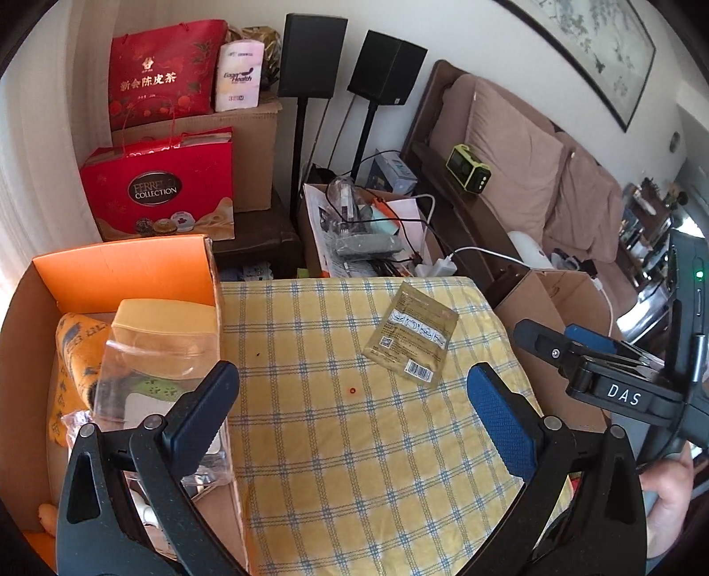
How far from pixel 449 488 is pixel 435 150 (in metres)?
0.997

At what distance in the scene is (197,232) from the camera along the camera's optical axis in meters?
0.523

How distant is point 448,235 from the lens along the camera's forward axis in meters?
0.680

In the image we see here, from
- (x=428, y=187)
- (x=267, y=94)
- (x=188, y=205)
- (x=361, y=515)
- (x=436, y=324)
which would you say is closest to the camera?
(x=361, y=515)

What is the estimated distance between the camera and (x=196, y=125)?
409 millimetres

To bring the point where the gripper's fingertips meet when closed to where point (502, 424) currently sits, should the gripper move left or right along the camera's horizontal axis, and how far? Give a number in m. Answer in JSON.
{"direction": "right", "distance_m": 0.051}

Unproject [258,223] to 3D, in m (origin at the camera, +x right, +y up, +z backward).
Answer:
(-0.229, 0.149, -0.627)

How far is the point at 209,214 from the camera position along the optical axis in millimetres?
503

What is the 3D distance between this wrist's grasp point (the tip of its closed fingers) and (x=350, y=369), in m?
0.144

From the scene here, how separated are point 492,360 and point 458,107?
84.3cm

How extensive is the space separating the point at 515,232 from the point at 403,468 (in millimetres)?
852

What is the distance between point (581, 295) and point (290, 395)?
2.019 feet

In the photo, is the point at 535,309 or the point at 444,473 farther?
the point at 535,309

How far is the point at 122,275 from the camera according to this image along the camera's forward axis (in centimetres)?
19.5

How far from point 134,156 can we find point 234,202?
0.294m

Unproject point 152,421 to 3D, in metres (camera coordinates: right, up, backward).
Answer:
(-0.063, -0.043, -0.061)

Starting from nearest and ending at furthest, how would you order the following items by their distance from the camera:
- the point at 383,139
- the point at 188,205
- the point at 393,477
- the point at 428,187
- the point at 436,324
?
the point at 393,477, the point at 436,324, the point at 188,205, the point at 428,187, the point at 383,139

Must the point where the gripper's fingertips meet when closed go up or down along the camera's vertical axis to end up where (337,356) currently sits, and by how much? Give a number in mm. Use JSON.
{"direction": "down", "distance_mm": 37}

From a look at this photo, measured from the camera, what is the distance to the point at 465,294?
0.372 meters

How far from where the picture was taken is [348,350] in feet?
0.912

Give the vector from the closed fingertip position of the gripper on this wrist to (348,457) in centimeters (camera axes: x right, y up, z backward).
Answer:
(-0.3, -11.7, -7.7)

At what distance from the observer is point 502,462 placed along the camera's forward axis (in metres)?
0.223

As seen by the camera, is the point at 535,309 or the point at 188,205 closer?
the point at 535,309

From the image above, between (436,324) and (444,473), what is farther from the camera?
(436,324)

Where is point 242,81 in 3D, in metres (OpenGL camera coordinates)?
(-0.231, 0.426, -0.421)

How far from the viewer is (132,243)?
17.9 cm

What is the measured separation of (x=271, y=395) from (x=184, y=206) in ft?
1.428
